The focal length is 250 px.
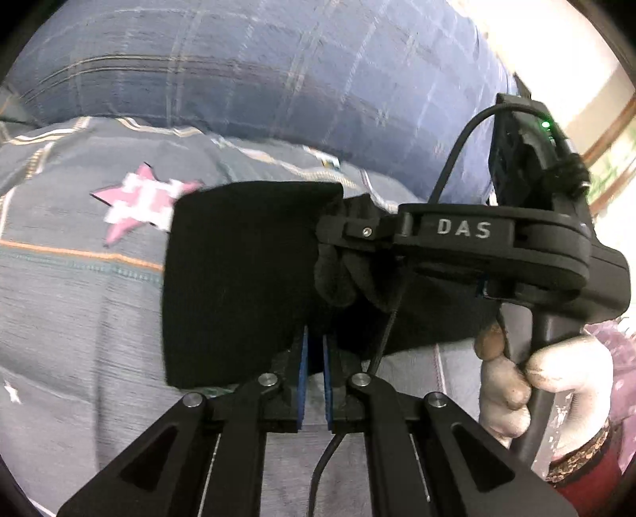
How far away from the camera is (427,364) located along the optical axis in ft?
0.720

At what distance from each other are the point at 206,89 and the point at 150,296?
26.4 cm

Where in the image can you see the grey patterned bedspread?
(80, 310)

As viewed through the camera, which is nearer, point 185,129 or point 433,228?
point 433,228

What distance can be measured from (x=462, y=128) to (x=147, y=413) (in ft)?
2.076

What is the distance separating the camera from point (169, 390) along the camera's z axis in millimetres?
108

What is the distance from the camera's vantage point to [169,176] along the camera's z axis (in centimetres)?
18.3

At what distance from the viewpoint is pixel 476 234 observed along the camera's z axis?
0.210 ft

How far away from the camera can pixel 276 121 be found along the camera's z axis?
11.80 inches

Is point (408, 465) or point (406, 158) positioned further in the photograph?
point (406, 158)

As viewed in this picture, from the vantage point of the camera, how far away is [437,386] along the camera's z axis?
0.215 metres

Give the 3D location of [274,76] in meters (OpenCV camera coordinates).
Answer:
(-0.054, -0.249, 0.244)

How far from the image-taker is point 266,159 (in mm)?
274

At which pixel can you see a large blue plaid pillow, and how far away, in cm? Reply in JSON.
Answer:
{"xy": [278, 80], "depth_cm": 24.9}

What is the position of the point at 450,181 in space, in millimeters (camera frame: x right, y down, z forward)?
(323, -205, 496)

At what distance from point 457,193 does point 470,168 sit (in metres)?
0.077

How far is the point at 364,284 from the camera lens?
0.143m

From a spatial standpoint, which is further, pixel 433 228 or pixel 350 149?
pixel 350 149

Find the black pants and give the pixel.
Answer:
(239, 278)

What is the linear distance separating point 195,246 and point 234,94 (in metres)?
0.234
